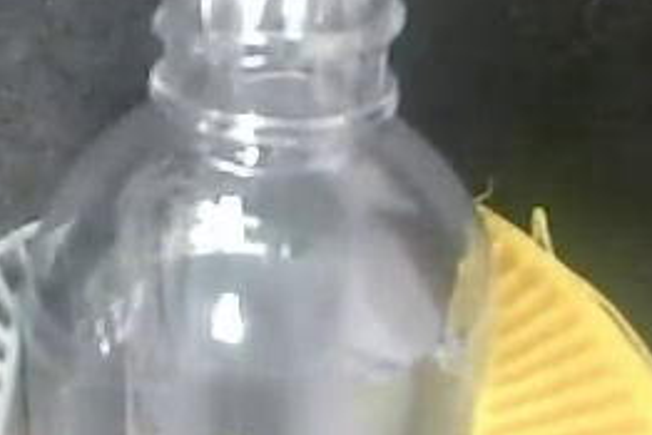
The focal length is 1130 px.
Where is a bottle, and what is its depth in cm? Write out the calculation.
Location: (260, 264)
Edges: (28, 308), (486, 308)
Span in pixels = 486 − 28 = 458 px
Real span ≈ 4.3 cm
Depth = focal length × real span / span in pixels = 1130 × 4.3 / 458 = 10.6 cm
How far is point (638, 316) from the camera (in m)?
0.13
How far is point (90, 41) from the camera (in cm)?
11.9
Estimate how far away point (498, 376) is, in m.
0.10
